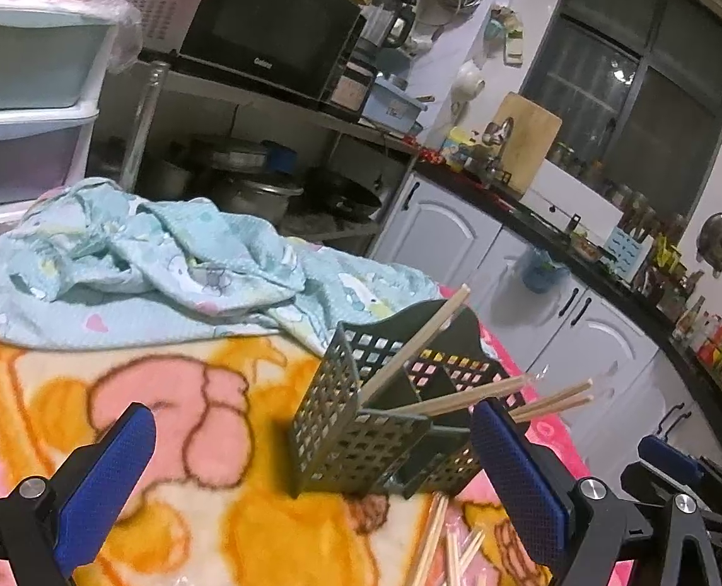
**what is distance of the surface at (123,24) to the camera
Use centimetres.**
38.7 cm

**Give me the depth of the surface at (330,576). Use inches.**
8.6 in

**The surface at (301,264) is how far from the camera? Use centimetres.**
51.5 cm

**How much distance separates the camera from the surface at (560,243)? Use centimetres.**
140.2 cm

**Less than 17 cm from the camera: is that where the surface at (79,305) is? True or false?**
False

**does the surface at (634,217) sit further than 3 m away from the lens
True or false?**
False

